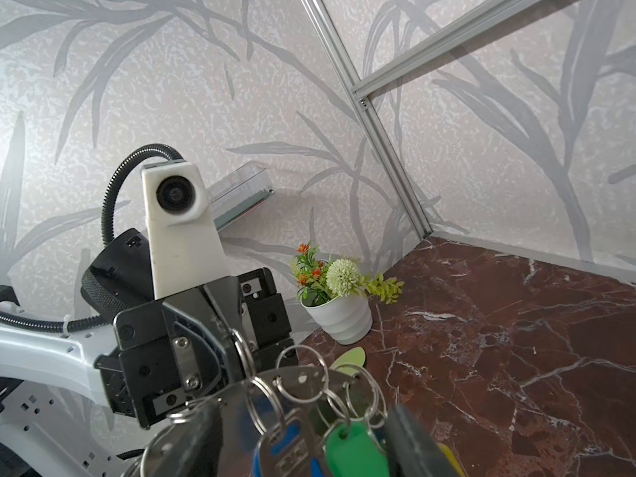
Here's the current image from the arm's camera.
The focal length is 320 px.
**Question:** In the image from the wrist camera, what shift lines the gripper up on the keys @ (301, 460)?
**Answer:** right: 0.2 centimeters; down: 2.8 centimeters

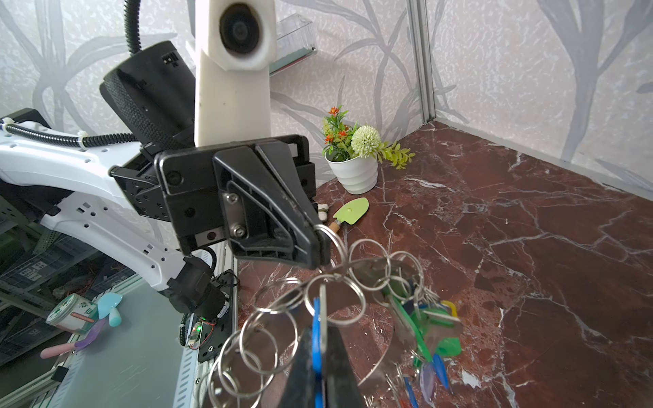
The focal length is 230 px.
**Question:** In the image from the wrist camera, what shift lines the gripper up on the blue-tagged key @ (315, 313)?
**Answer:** right: 0.0 centimeters; up: 1.7 centimeters

